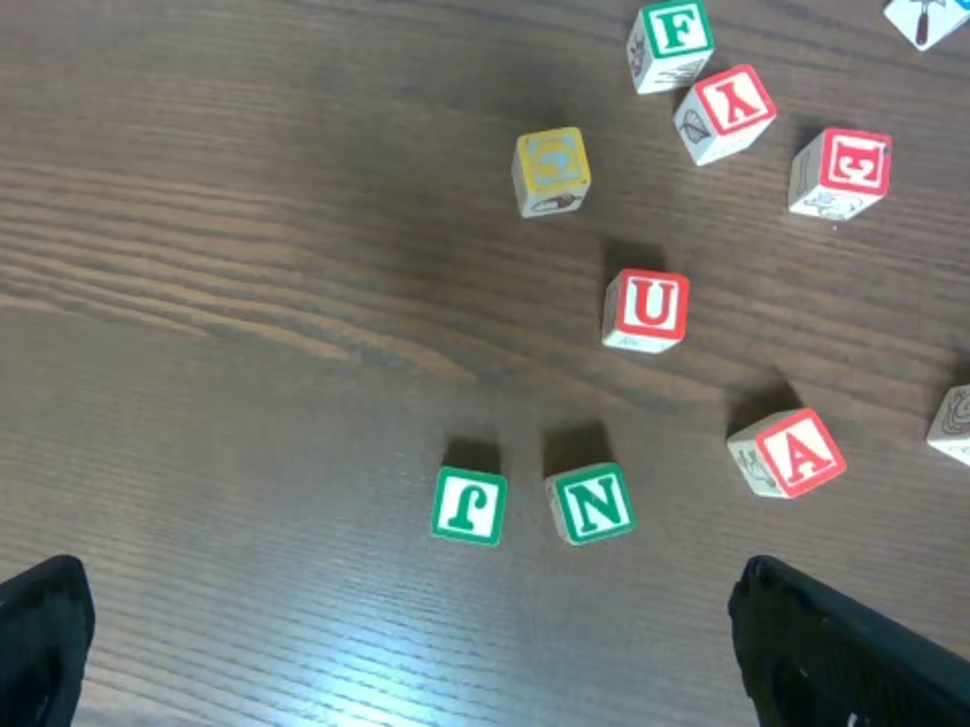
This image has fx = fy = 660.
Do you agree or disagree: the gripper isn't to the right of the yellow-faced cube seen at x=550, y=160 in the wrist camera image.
agree
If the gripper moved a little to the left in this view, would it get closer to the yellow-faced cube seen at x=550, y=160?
no
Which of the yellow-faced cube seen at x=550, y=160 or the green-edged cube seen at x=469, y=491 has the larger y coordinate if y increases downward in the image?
the green-edged cube
